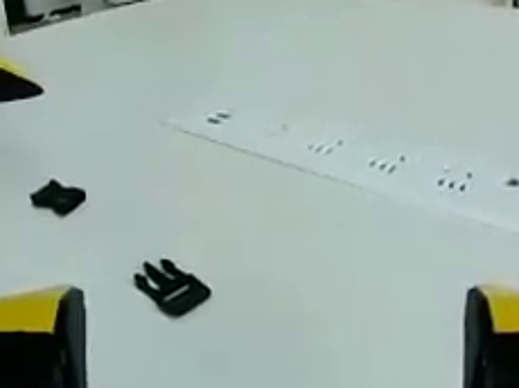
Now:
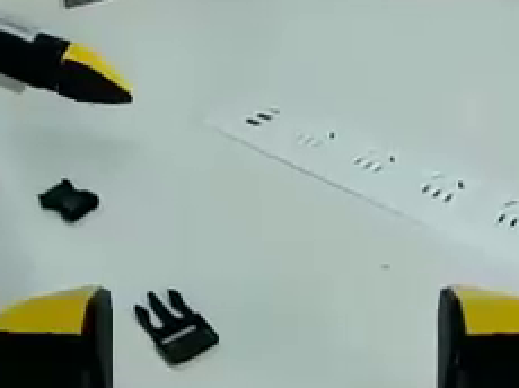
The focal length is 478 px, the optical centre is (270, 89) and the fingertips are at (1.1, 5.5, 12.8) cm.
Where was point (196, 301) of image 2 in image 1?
[187, 265]
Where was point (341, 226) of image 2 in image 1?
[303, 199]
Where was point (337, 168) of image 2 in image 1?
[293, 152]
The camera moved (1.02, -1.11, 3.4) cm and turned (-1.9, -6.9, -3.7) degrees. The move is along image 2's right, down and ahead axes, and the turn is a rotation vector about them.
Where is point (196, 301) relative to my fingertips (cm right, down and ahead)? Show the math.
Same point in image 1: (187, 265)
Lens distortion: too large to triangulate
Estimated depth ~ 16.3 cm
Right of the camera ~ -2.7 cm
Down from the camera ~ 7.9 cm
Offset = (right, down, depth) - fingertips = (-2.7, 7.9, 16.3) - (1.1, 5.5, 12.8) = (-3.8, 2.4, 3.5) cm
Between the fingers? no
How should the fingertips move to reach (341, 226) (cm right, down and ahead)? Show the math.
Same point in image 1: (303, 199)
Lens distortion: too large to triangulate
Estimated depth ~ 20.3 cm
Right of the camera ~ 3.2 cm
Down from the camera ~ 6.1 cm
Offset = (right, down, depth) - fingertips = (3.2, 6.1, 20.3) - (1.1, 5.5, 12.8) = (2.1, 0.6, 7.5) cm
Between the fingers? no
